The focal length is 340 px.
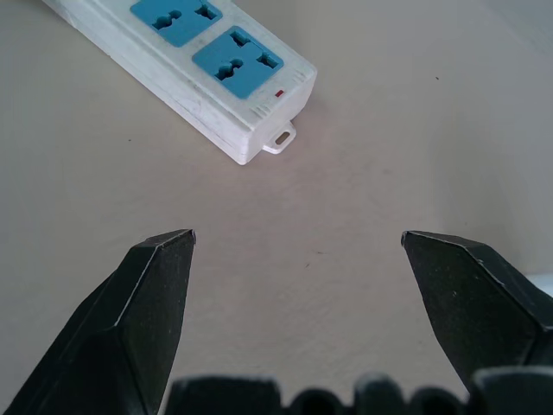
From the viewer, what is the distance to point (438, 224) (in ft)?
0.692

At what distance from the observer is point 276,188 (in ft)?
0.644

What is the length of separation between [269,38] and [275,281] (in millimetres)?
127

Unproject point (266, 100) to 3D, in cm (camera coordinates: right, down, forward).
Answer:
(-0.3, -5.2, 16.7)

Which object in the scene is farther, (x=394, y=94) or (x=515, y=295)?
(x=394, y=94)

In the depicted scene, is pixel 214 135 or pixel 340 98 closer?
pixel 214 135

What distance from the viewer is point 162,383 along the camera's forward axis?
74 millimetres

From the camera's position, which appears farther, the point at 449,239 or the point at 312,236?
the point at 312,236

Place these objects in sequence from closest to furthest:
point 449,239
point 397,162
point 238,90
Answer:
point 449,239 → point 238,90 → point 397,162

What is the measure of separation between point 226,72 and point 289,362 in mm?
147

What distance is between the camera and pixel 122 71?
0.198 metres

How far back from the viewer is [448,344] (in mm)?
80

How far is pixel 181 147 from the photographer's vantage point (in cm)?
19.1

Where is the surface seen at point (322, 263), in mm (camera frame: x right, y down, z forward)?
(28, 30, 187)

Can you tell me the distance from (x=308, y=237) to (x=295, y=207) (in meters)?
0.018

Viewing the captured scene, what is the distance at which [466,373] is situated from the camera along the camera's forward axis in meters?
0.073

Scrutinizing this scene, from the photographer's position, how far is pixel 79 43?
199mm

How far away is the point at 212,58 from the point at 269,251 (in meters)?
0.102

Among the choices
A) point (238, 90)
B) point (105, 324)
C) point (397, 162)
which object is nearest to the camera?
point (105, 324)

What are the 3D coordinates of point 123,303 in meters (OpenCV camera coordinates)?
(-0.027, 0.017, 0.062)

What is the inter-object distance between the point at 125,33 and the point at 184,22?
2.9cm

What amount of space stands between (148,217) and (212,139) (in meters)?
0.055

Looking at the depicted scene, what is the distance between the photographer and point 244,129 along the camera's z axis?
16.2cm
